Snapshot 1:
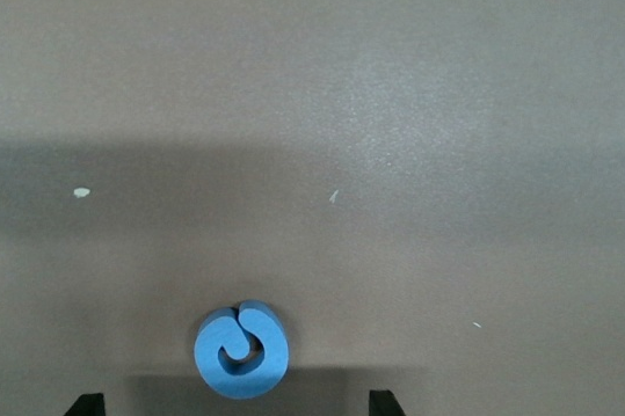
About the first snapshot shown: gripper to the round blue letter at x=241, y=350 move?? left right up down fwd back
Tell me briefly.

0.2 cm to the right, 2.4 cm up and 1.3 cm back, gripper frame.

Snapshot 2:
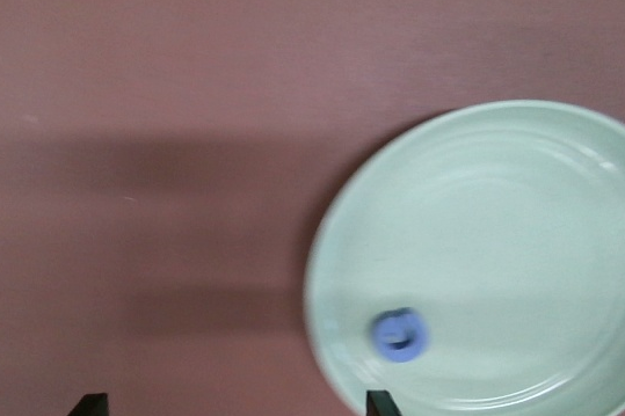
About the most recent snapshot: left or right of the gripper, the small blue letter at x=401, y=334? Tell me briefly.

Easy: right.

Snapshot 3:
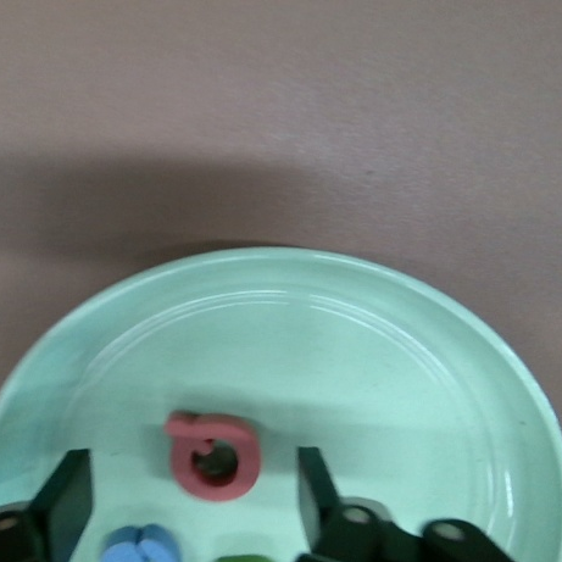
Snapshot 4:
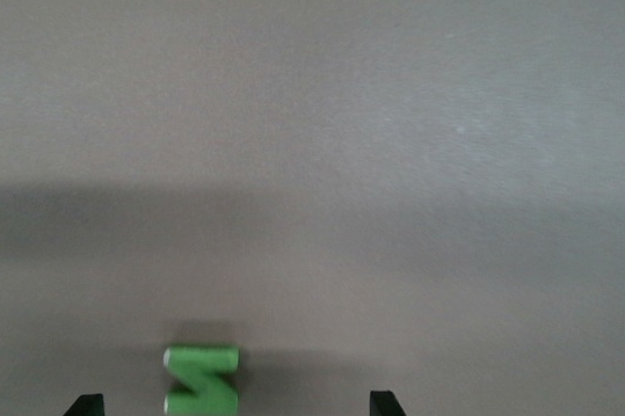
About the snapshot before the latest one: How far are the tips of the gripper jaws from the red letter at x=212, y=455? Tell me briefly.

That's about 1.1 cm.

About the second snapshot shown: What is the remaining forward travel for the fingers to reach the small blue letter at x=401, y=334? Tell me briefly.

Estimated 9.3 cm.

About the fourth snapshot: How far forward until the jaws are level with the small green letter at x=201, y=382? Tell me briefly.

2.3 cm forward.

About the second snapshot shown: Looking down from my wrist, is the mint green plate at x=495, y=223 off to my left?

No

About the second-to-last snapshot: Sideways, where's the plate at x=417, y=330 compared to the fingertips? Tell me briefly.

Approximately 7.4 cm to the right.

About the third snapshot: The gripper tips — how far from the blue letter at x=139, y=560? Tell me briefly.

Around 4.9 cm to the blue letter at x=139, y=560.

